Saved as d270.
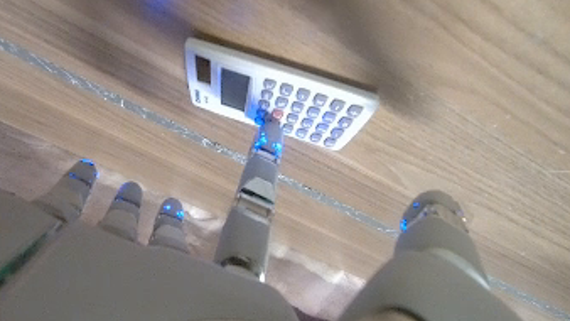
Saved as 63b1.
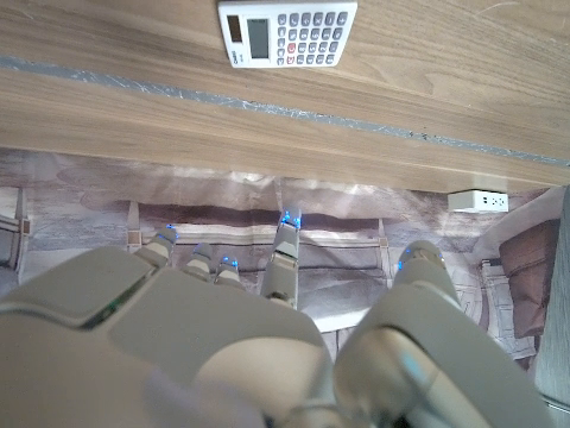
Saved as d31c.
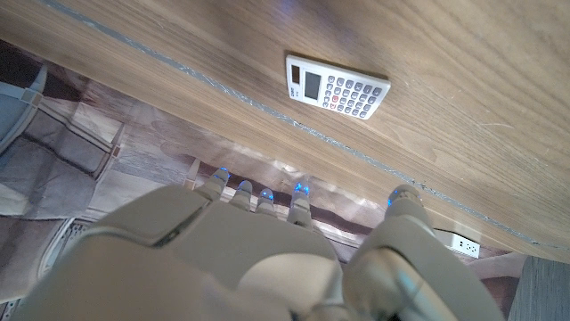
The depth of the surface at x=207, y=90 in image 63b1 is twenty-six centimetres.
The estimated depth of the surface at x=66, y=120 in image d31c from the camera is forty-one centimetres.
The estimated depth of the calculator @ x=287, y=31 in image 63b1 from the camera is eighteen centimetres.
